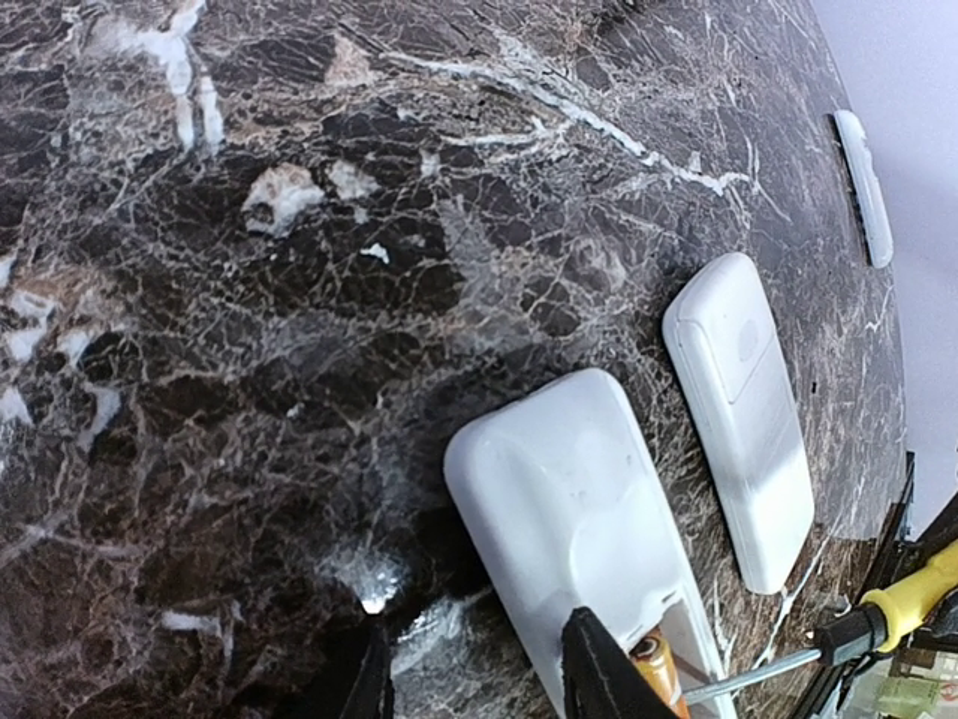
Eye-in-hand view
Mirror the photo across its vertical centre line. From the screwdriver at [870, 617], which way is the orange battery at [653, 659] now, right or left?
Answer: right
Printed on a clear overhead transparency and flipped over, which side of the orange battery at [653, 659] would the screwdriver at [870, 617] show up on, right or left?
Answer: left
